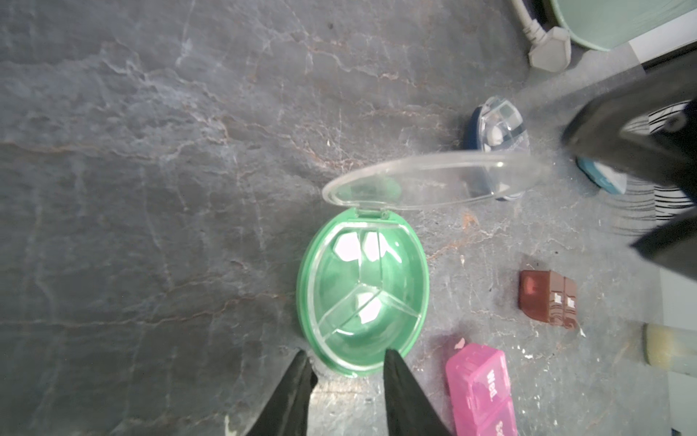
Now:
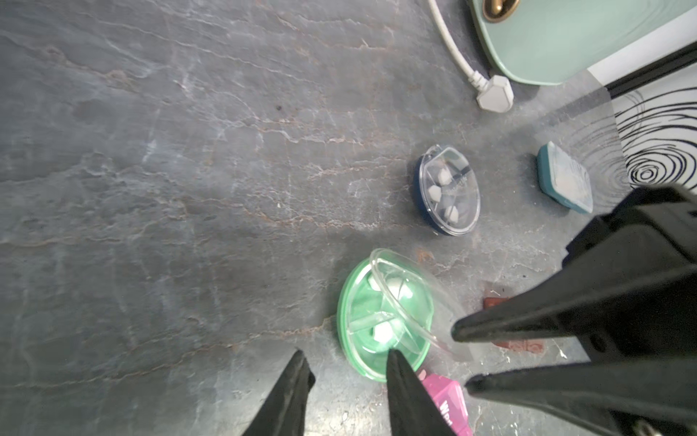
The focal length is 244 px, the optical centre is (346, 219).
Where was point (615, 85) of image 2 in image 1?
[650, 65]
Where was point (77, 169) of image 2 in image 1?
[96, 60]
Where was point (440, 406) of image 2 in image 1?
[488, 374]
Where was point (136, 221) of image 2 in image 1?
[170, 138]
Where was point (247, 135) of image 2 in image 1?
[295, 53]
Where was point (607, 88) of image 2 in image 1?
[643, 67]
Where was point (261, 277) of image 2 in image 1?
[310, 222]
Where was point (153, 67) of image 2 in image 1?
out of view
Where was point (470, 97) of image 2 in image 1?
[521, 52]
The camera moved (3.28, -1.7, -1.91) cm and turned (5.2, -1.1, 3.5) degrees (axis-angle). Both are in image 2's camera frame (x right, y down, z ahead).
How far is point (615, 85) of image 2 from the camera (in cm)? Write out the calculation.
In image 1: (650, 65)
Lens distortion: small, but non-square pixels can throw off triangulation
Depth by eye ≈ 57.1 cm
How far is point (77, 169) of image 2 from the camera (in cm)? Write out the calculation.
In image 1: (96, 60)
Lens distortion: small, but non-square pixels can throw off triangulation
Depth by eye ≈ 10.9 cm
